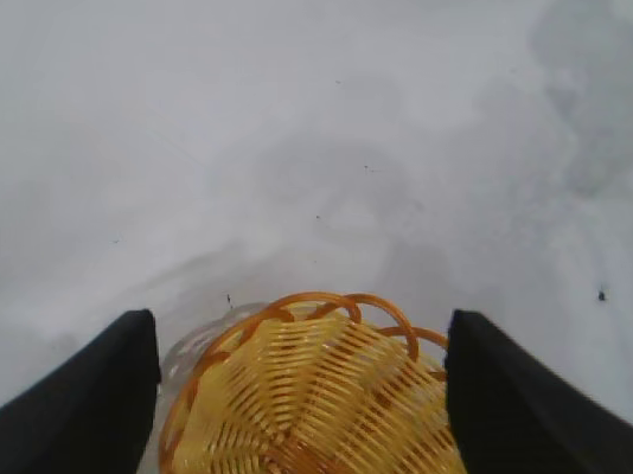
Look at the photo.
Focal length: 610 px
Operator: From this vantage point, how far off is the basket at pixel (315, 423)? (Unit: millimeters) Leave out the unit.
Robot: 232
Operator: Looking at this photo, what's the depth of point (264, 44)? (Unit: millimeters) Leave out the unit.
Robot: 307
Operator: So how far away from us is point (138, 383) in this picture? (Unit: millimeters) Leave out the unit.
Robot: 109
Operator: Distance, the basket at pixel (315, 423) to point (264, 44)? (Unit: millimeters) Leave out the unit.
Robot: 185
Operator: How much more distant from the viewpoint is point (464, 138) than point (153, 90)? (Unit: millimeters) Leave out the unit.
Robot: 59
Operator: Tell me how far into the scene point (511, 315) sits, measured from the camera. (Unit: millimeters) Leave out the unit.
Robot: 309
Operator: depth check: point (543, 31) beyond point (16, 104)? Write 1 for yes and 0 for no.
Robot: 1
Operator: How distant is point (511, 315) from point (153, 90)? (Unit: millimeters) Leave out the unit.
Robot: 204
